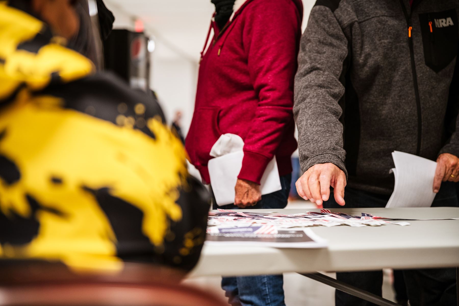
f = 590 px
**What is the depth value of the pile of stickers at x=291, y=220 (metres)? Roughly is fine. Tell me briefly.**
Roughly 1.2 m.

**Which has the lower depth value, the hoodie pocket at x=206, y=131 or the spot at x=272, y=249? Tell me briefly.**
The spot at x=272, y=249.

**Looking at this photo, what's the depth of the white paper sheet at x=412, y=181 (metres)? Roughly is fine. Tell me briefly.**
Around 1.4 m.

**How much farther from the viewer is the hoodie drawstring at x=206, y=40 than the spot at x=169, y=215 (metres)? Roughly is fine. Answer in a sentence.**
The gap is 1.0 m.

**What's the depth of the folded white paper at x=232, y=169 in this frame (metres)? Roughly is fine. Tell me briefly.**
Around 1.5 m.

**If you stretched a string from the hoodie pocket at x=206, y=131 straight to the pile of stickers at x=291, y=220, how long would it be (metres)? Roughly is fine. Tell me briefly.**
approx 0.5 m

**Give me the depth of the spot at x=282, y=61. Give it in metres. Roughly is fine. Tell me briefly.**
Maybe 1.5 m.

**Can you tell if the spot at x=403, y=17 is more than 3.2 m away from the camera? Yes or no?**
No.

